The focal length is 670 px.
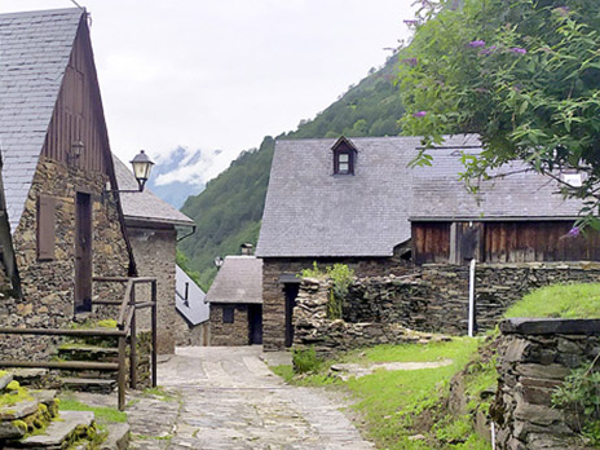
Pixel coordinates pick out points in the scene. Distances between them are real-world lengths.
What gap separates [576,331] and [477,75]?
200 centimetres

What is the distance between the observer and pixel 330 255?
891 inches

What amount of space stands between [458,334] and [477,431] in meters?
12.4

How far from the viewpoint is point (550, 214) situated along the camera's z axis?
20328 mm

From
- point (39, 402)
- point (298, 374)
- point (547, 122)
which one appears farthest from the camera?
point (298, 374)

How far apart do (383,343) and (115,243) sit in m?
6.69

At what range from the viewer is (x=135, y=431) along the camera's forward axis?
799 cm

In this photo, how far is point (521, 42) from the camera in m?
4.88

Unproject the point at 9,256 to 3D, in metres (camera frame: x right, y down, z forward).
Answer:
(-3.66, 0.40, 8.15)

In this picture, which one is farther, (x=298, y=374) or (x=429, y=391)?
(x=298, y=374)

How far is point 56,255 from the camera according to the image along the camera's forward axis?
11.7m

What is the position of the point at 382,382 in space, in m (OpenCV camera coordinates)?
(1.35, 2.64, 11.52)

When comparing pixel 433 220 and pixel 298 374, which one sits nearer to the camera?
pixel 298 374

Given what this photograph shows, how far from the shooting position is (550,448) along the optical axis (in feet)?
16.0

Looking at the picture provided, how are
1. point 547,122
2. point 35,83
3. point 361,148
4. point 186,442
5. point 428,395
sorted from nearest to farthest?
point 547,122
point 186,442
point 428,395
point 35,83
point 361,148

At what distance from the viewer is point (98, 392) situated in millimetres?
10227

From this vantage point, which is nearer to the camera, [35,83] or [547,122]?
[547,122]

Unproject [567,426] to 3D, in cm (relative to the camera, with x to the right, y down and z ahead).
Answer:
(191, 145, 509)

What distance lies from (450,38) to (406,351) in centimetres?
1067

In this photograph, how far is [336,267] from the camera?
61.0 ft

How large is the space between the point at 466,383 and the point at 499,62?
4.04m

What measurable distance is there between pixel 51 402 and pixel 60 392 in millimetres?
2933

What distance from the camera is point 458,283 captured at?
19.6 m
